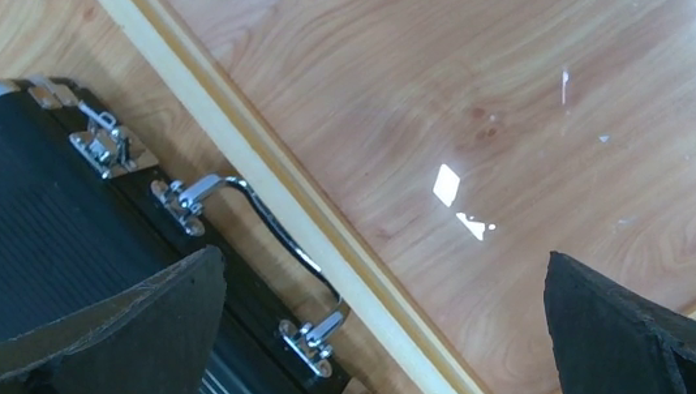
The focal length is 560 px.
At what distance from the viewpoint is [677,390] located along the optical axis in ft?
0.260

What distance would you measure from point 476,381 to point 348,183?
0.123 meters

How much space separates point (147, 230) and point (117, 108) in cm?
9.3

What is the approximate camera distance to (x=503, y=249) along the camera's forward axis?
0.894 ft

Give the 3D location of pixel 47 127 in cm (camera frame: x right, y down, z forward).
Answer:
(-13.9, -3.2, 27.0)

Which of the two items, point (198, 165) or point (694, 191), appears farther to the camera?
point (198, 165)

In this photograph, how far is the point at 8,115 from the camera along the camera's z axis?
0.872ft

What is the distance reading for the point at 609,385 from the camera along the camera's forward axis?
104 mm

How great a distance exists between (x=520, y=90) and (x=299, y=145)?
0.115 metres

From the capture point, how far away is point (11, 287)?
0.934ft

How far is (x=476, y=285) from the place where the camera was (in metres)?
0.280

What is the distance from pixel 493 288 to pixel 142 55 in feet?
0.727

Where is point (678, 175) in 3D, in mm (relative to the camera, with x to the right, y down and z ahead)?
(148, -10, 242)

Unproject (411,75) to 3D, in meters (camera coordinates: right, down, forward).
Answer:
(0.031, -0.059, 0.271)

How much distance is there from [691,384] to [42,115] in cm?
28.1

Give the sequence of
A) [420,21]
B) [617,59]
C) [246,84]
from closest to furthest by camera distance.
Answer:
[617,59] → [420,21] → [246,84]

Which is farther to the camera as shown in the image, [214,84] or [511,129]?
[214,84]

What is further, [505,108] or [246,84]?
[246,84]

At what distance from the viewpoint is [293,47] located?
287 millimetres

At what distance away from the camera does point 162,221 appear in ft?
0.920

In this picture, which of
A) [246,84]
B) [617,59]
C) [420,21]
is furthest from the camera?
[246,84]

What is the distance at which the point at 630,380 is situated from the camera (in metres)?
0.094

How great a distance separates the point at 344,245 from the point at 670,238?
158 mm
